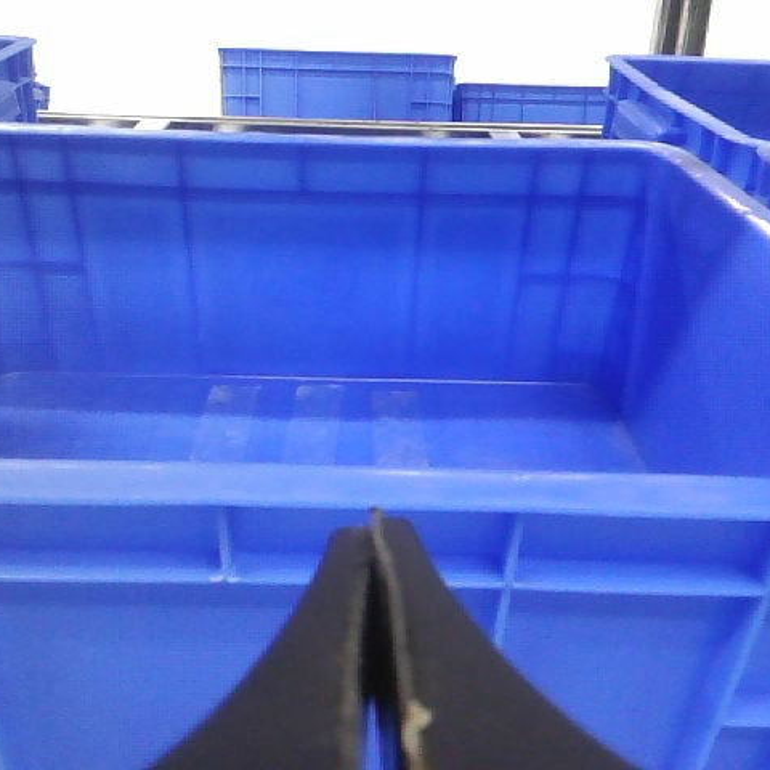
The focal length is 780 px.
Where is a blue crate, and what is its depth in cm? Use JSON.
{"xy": [275, 84], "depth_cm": 123.1}
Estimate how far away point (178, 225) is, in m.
0.451
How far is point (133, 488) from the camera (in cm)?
17.2
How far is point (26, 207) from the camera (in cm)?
44.8
